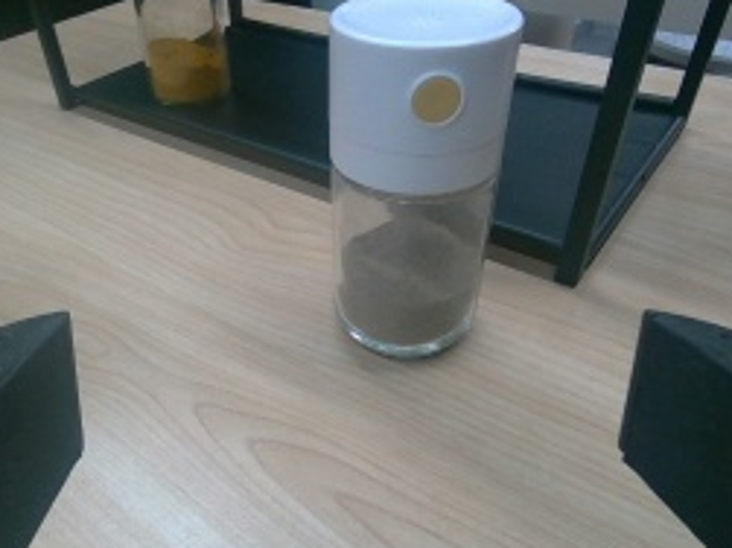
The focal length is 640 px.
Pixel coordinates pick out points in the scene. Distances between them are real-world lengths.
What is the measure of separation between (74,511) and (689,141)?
42.4 cm

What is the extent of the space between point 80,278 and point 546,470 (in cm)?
23.3

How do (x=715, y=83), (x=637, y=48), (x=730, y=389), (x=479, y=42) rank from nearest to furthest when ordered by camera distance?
1. (x=730, y=389)
2. (x=479, y=42)
3. (x=637, y=48)
4. (x=715, y=83)

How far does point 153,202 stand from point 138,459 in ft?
0.623

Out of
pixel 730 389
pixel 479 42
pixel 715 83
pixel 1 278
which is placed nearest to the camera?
pixel 730 389

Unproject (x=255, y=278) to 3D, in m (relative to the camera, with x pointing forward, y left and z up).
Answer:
(0.315, 0.056, -0.002)

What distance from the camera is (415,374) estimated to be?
0.265 meters

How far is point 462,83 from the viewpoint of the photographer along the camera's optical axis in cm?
19.4

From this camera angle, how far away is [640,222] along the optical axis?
0.362 metres

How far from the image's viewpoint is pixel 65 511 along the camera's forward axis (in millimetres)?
206

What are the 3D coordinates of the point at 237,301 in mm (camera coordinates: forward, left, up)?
(300, 62, -13)

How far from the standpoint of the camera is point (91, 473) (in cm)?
21.9

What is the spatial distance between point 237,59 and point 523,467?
17.13 inches

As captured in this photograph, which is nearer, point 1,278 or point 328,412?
point 328,412

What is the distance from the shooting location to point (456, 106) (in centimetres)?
19.7

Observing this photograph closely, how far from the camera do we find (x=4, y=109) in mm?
495

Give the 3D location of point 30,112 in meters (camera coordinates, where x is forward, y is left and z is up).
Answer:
(0.487, 0.269, 0.131)

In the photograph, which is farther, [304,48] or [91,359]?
[304,48]

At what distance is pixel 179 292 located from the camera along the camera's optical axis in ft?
0.998

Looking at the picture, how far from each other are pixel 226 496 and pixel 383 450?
5.9cm

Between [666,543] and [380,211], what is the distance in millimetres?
141

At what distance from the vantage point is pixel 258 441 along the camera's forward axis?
234 millimetres

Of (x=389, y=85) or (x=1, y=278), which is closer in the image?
(x=389, y=85)
